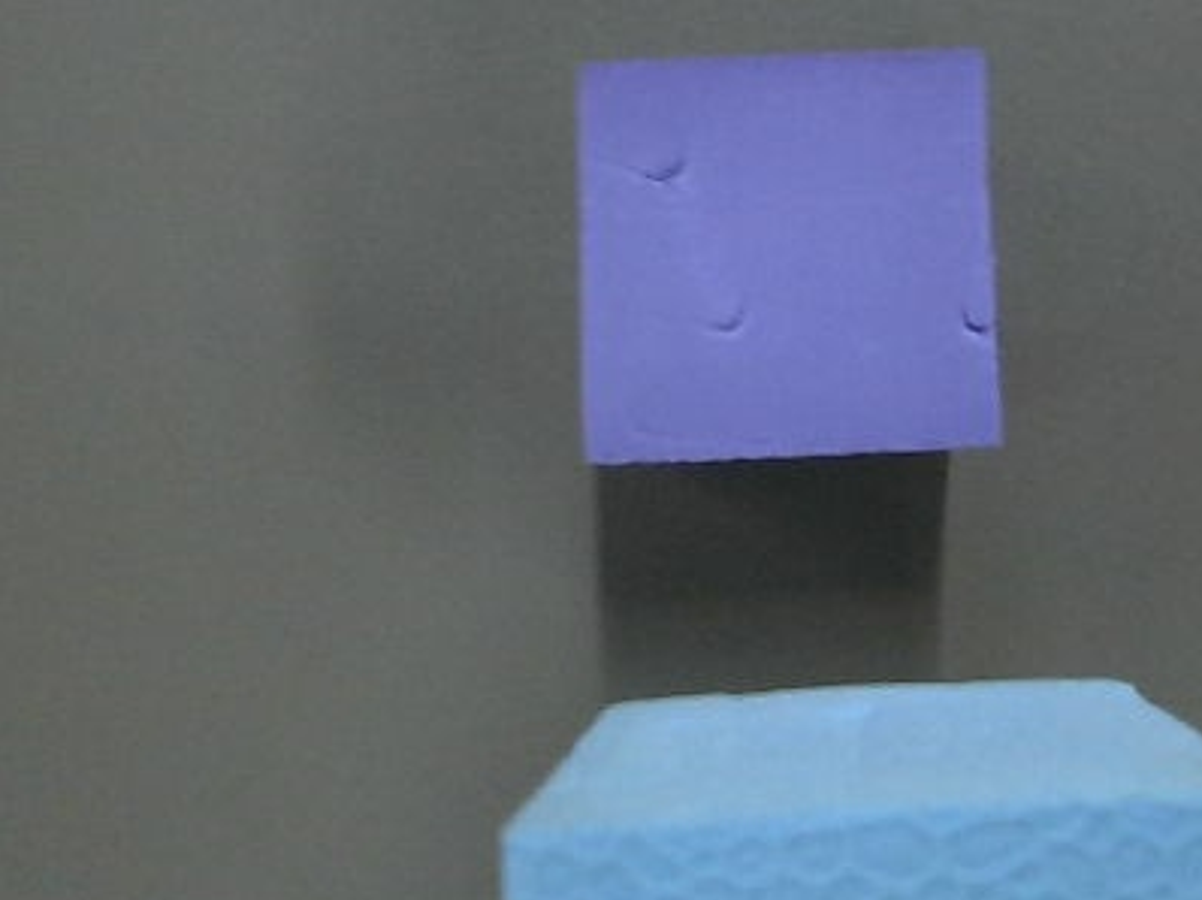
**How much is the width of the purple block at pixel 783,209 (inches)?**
2.3 in or so.

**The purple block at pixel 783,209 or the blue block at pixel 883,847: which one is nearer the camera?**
The blue block is closer to the camera.

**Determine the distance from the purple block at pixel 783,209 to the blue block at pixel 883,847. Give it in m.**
Somewhere around 0.107 m.

